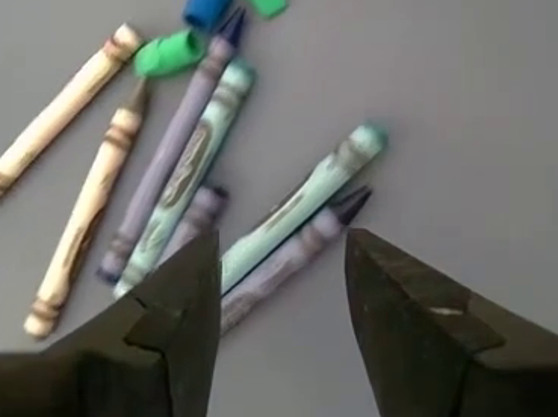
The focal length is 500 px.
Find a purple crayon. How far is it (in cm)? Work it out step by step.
Pixel: (224, 41)
Opposite edges: (104, 278), (242, 9)
Size in pixels = √((242 - 104)² + (278 - 9)²) = 302 px
True size ≈ 9.0 cm
Distance = focal length × true size / size in pixels = 500 × 9.0 / 302 = 14.9 cm
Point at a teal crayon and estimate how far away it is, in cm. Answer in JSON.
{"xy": [366, 141], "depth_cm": 12.9}
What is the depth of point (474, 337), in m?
0.060
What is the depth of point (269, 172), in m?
0.143
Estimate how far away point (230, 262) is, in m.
0.138
